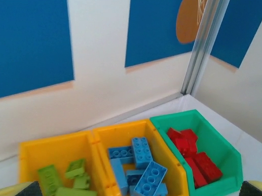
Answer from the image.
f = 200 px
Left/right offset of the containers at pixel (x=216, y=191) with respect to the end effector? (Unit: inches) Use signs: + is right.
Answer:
+5.5
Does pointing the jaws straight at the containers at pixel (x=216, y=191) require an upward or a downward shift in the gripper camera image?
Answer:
down
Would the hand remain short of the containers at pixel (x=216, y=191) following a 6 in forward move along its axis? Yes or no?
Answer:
yes
